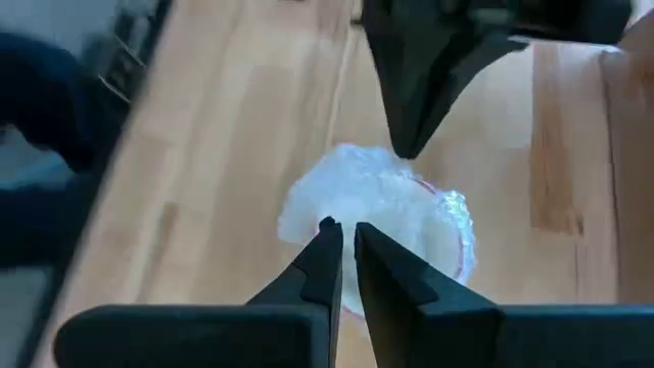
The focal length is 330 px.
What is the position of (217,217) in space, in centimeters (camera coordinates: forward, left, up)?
(29.5, 9.8, -2.8)

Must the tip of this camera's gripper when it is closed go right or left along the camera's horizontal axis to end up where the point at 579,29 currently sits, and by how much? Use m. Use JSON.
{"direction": "right", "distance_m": 0.110}

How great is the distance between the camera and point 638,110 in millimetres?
285

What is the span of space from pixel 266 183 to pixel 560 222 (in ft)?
0.857

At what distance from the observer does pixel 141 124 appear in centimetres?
32.1

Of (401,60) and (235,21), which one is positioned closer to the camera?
(401,60)

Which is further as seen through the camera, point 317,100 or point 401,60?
point 317,100

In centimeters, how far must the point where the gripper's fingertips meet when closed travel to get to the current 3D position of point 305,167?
20.2

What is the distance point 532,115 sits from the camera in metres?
0.312

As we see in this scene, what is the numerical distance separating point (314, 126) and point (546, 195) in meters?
0.218

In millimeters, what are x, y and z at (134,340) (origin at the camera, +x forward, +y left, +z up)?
(36, 21, -17)

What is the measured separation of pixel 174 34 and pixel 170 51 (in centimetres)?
2.2

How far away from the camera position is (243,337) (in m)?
0.036

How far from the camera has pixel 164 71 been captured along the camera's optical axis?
336mm

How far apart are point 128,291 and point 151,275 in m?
0.023

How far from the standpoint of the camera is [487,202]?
0.292 m

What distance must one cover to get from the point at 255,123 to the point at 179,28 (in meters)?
0.143

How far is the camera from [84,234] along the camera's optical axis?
11.58 inches

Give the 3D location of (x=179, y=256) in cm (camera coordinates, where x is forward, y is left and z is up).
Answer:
(28.7, 12.8, -6.1)

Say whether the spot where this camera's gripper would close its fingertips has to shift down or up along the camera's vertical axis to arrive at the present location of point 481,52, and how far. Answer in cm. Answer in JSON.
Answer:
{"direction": "up", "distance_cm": 8.1}

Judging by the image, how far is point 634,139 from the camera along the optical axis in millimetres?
285

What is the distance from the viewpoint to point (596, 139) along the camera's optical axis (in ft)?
0.995

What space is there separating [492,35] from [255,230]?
0.225 metres

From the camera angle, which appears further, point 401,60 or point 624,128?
point 624,128

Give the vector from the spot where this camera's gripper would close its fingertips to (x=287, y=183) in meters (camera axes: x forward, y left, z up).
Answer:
(0.192, 0.046, 0.020)
